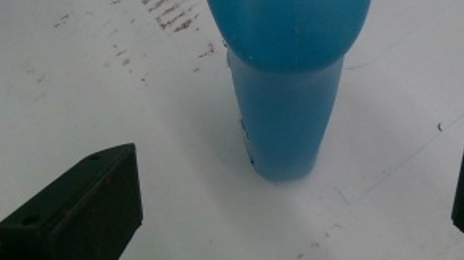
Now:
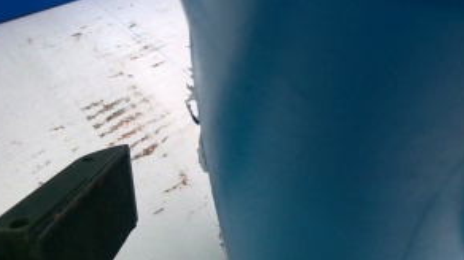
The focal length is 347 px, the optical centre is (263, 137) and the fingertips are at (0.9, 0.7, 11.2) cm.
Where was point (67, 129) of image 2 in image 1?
[123, 3]
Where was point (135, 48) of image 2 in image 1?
out of view
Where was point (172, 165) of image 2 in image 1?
[203, 37]
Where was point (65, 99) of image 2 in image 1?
out of view
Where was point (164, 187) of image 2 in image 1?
[199, 53]
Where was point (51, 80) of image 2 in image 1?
out of view
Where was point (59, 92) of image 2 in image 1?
out of view
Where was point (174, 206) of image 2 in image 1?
[206, 67]
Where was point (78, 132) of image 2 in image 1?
[132, 6]
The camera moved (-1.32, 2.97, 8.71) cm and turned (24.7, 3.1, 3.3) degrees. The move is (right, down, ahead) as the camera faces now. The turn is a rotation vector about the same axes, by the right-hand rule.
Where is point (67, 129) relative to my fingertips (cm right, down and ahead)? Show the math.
Same point in image 1: (123, 3)
Lens distortion: small
Corrected for the turn = (123, 3) rotated by (-24.7, -3.1, -3.3) degrees = (107, 166)
Disparity in x = 107 - 67 = 40 px
Pixels from centre = 107 - 263 = -156 px
Depth = (focal length * move right - pixels from centre * move ahead) / disparity = (347 * (-1.32) - (-156) * 8.71) / 40 = (-458.04 - (-1358.76)) / 40 = 900.72 / 40 = 22.5 cm
Right of the camera = (x - centre x) * depth / focal length = (67 - 263) * 22.5 / 347 = -12.7 cm
Down from the camera = (y - centre y) * depth / focal length = (129 - 137) * 22.5 / 347 = -0.5 cm
From the fingertips = (right, down, depth) - fingertips = (-12.7, -0.5, 22.5) - (0.9, 0.7, 11.2) = (-13.6, -1.2, 11.3) cm
If I closed now, would that point be between the fingertips? no
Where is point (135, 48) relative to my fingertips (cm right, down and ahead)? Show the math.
Same point in image 1: out of view, so can't triangulate
Estimated depth: about 29.1 cm
Right of the camera = (x - centre x) * depth / focal length = (135 - 263) * 29.1 / 347 = -10.7 cm
Down from the camera = (y - centre y) * depth / focal length = (48 - 137) * 29.1 / 347 = -7.5 cm
From the fingertips = (right, down, depth) - fingertips = (-10.7, -7.5, 29.1) - (0.9, 0.7, 11.2) = (-11.6, -8.2, 17.9) cm
If I closed now, would that point be between the fingertips? no
